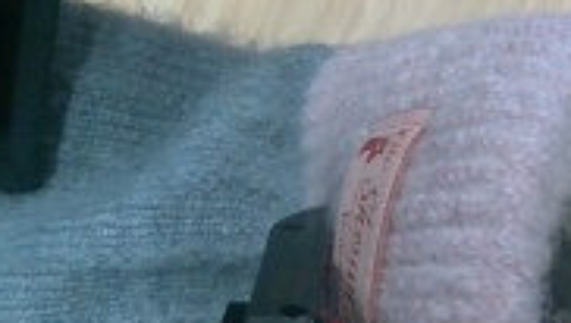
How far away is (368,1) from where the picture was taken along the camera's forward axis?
344 millimetres

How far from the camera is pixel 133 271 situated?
0.114m

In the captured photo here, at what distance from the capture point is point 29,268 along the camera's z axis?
0.111 meters

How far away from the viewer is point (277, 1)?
0.371 meters

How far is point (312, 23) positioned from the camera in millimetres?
352

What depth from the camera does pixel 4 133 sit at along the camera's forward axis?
9.7 centimetres

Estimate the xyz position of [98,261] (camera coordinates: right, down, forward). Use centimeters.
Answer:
(-3.0, 1.7, 11.3)

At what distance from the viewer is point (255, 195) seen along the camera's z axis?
0.121 meters

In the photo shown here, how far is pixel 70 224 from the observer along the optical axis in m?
0.114

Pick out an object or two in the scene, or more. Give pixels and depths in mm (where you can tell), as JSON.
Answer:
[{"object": "fuzzy pink cuff", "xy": [465, 164]}, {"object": "grey knit", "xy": [73, 230], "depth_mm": 114}]
